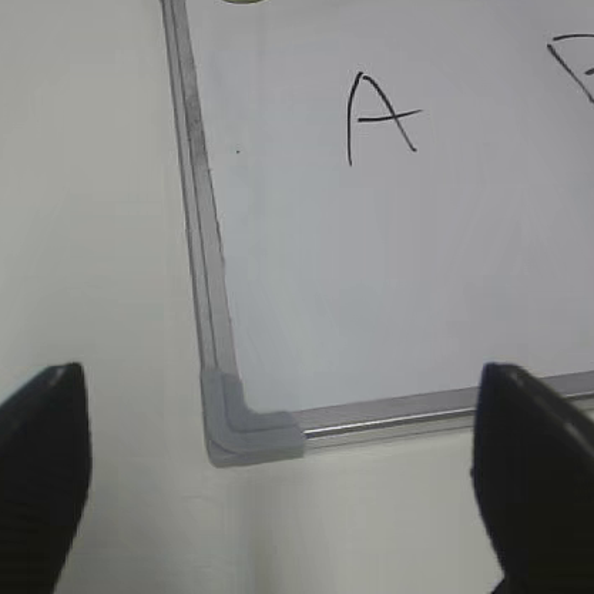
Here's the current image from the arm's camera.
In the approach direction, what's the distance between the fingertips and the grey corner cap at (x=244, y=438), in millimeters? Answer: Approximately 188mm
